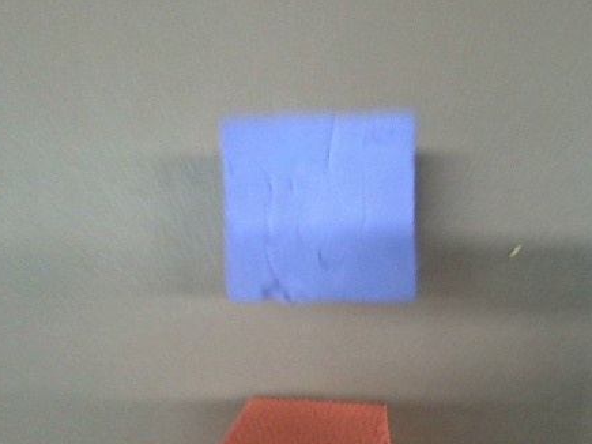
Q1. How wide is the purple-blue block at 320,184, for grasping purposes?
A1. 60 mm

